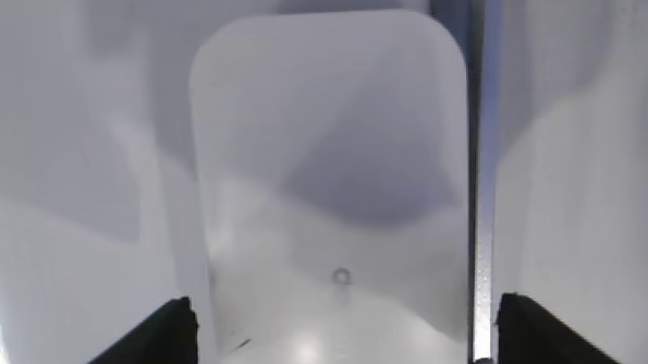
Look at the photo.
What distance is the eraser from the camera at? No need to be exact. The depth at the eraser is 5 inches.
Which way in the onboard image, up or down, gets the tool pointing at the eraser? Pointing the TCP at the eraser means moving it in the image up.
